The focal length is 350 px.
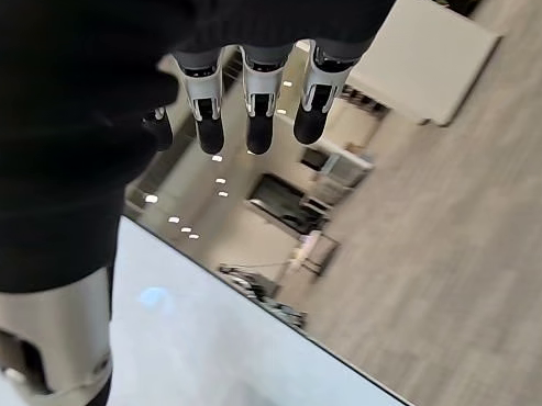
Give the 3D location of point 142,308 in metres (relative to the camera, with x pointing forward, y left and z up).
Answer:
(0.535, 0.210, -0.173)

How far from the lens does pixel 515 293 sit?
1.08 meters

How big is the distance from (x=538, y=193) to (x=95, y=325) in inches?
61.26

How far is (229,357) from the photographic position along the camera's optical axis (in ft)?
1.70

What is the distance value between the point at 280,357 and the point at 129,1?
0.55 metres

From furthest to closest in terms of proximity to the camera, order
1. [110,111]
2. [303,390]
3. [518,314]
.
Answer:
1. [518,314]
2. [303,390]
3. [110,111]

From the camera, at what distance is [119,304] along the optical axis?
0.54 metres

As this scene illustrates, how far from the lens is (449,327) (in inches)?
47.58

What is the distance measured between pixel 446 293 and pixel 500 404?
0.47 metres

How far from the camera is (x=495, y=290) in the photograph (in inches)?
45.59

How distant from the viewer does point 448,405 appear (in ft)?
3.30

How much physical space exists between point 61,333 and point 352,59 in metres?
0.10

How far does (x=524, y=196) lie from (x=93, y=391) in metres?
1.58

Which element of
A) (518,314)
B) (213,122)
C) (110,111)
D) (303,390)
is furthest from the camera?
(518,314)

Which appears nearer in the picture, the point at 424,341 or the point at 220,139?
the point at 220,139

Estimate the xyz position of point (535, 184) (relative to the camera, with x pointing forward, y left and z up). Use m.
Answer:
(1.334, -0.914, 0.058)

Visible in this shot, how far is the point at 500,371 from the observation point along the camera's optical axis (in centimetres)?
95.3

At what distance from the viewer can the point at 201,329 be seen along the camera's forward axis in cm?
52.8

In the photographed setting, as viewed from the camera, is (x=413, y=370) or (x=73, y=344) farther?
(x=413, y=370)

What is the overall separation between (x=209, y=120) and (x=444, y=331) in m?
1.28

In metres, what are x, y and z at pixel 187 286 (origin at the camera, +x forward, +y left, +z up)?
(0.550, 0.137, -0.138)

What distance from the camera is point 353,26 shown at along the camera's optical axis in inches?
3.17

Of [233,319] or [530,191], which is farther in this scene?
[530,191]
